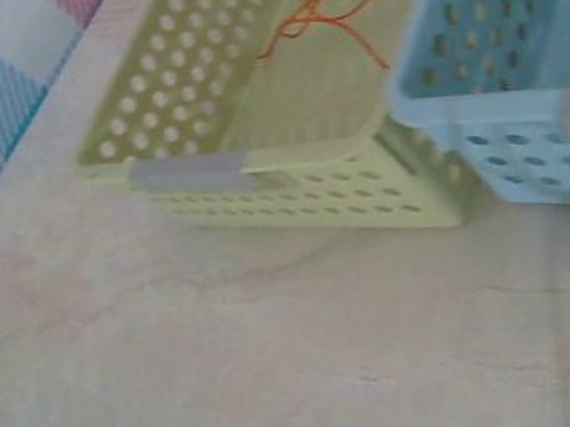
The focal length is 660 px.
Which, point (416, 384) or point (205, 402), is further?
point (205, 402)

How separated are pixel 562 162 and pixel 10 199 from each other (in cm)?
53.3

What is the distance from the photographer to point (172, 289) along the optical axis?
400 millimetres

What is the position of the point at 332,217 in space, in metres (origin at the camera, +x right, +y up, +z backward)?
(0.023, -0.002, -0.317)

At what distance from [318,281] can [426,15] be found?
5.57 inches

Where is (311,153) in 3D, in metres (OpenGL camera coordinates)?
(0.010, 0.022, -0.241)

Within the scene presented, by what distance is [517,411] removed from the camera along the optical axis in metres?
0.229

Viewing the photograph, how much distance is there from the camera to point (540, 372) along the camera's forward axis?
0.754ft

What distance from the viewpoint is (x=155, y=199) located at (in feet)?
1.234

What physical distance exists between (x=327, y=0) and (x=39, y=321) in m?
0.299

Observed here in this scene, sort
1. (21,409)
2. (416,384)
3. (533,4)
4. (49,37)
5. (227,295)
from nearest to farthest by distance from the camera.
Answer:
(416,384) → (533,4) → (227,295) → (21,409) → (49,37)

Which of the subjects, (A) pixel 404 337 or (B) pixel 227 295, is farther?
(B) pixel 227 295

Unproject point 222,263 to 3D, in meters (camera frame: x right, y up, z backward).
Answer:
(-0.034, -0.028, -0.380)

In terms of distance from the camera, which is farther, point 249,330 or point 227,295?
point 227,295

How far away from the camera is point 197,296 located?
381 millimetres

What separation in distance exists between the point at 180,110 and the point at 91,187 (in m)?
0.153

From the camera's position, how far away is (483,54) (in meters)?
0.261

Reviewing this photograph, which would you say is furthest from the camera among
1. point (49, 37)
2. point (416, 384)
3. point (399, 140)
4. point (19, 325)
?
point (49, 37)

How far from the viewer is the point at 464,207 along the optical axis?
278 millimetres

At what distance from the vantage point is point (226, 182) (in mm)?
279

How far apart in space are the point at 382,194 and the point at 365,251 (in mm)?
50

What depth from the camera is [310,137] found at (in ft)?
1.238

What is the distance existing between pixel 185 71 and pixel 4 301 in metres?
0.250
